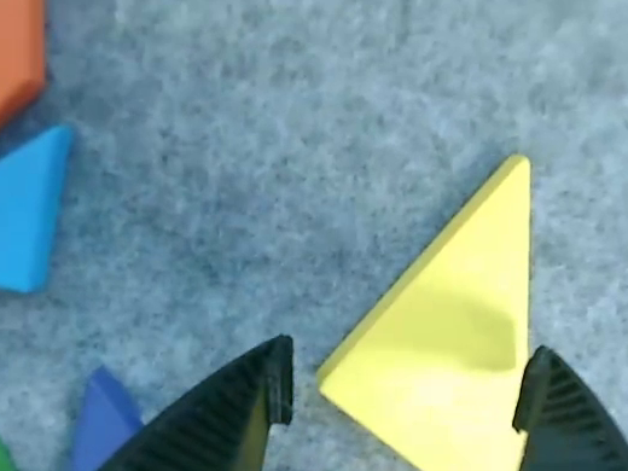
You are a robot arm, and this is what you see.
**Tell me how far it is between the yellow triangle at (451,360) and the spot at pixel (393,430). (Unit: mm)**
21 mm

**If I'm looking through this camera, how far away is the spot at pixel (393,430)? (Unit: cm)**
12.5 cm

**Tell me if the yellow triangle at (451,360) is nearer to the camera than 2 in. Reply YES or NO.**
NO

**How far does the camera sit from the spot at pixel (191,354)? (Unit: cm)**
12.6 cm

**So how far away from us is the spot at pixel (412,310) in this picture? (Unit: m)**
0.123 m

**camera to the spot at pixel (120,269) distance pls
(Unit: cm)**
12.2 cm

